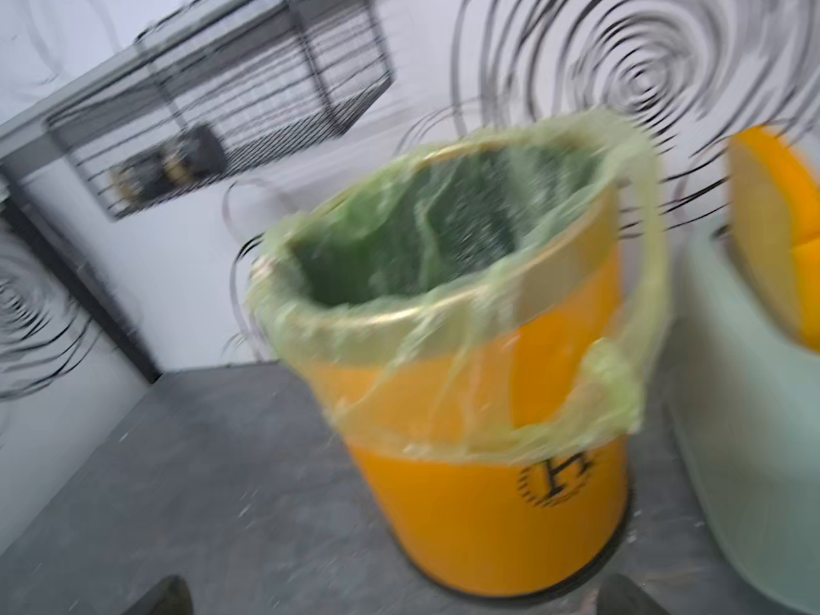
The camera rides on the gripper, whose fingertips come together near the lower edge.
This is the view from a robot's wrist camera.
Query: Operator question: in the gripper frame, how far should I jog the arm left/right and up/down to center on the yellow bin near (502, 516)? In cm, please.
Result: right: 6.5, down: 11.5
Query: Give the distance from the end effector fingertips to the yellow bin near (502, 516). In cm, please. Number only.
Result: 18.7
